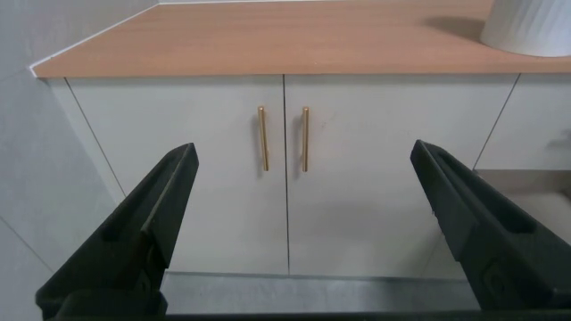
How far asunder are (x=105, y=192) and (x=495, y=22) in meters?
0.81

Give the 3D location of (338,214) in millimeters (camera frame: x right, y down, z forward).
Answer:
(127, 120, 686)

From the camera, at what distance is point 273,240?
0.76 meters

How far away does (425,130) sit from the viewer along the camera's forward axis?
529 millimetres

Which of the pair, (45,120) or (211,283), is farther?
(211,283)

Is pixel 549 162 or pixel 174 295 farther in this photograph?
pixel 174 295

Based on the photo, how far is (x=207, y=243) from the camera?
30.36 inches

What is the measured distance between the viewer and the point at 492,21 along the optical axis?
0.48 metres

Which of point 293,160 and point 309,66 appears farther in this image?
point 293,160

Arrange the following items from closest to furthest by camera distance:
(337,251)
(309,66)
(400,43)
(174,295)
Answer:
(309,66) < (400,43) < (337,251) < (174,295)

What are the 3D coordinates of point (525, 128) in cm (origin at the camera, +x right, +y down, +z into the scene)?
(43.0, -6.1, 51.9)

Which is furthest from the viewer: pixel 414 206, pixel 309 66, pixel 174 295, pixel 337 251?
pixel 174 295

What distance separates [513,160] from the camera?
0.57m

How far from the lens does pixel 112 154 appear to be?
0.59 meters

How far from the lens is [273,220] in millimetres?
708

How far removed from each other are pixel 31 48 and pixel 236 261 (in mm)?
645

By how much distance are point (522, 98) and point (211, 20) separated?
66.2 cm

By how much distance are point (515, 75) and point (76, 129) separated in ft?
2.51

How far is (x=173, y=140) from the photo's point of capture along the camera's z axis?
561 mm

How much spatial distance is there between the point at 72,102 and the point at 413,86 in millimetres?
585

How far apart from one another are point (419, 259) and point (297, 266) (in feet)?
1.09

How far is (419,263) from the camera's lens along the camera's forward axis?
2.623 feet

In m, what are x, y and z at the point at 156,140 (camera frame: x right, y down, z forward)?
(-0.244, -0.043, 0.562)
